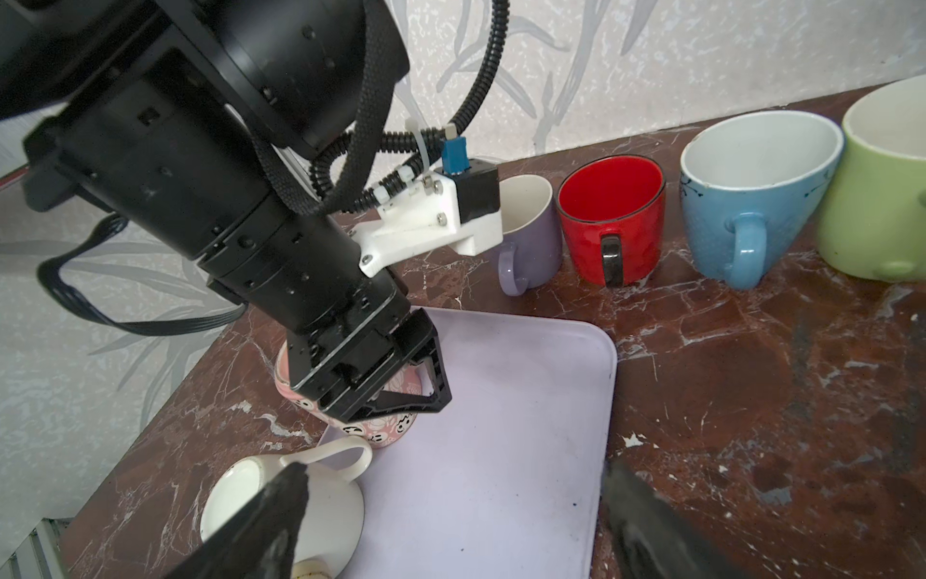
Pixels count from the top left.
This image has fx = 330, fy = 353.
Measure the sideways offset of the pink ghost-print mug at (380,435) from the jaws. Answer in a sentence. The lateral offset of the pink ghost-print mug at (380,435) from the gripper fingertips is 6.5 cm to the left.
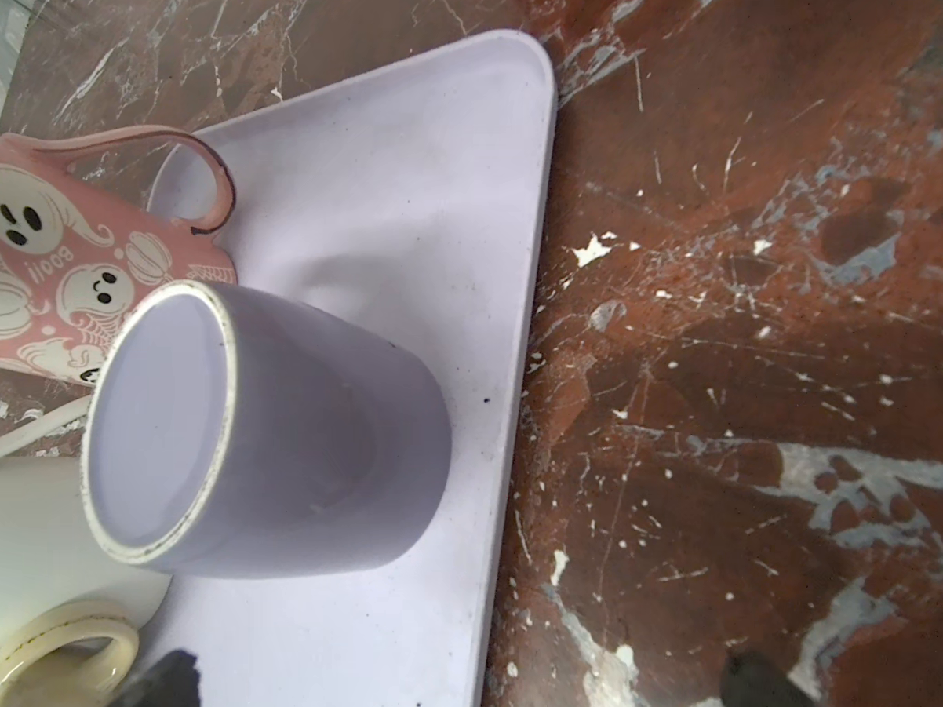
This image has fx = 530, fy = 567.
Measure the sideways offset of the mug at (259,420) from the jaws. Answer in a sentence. The lateral offset of the mug at (259,420) from the gripper fingertips is 4.7 cm to the left.
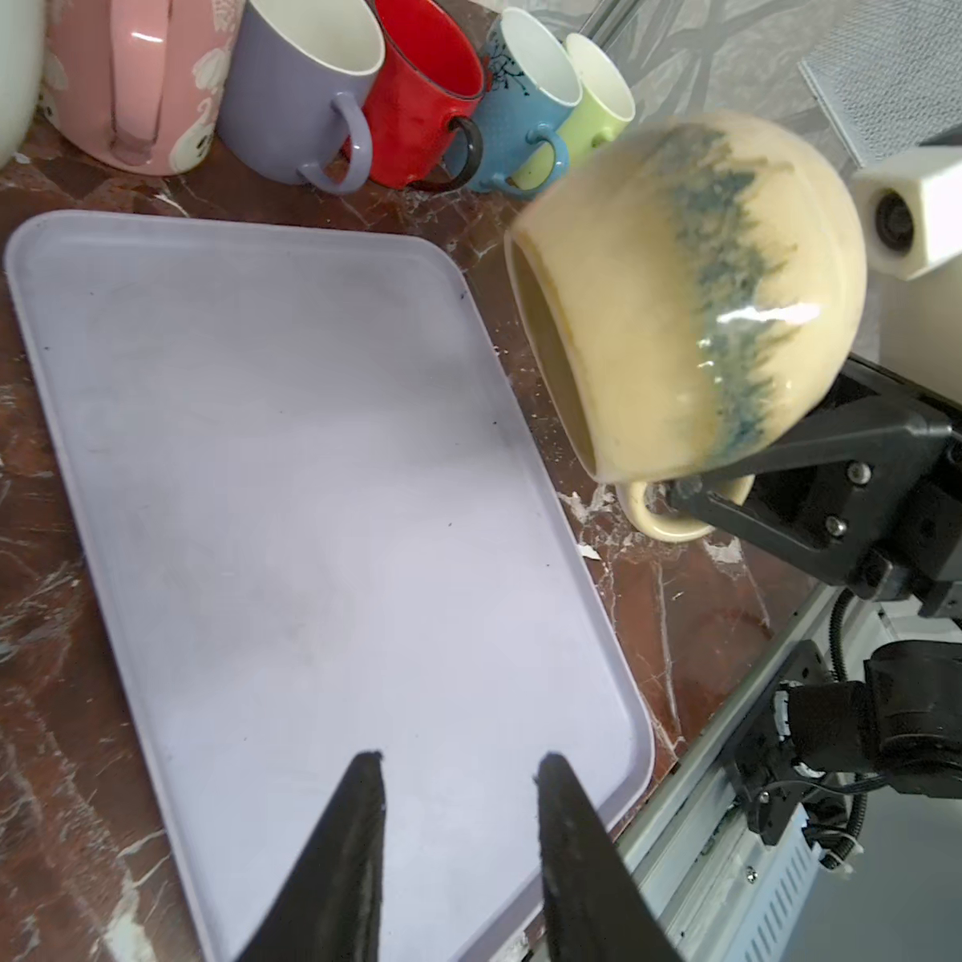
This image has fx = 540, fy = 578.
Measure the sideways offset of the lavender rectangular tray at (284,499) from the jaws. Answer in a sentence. The lateral offset of the lavender rectangular tray at (284,499) from the gripper fingertips is 9.3 cm to the left.
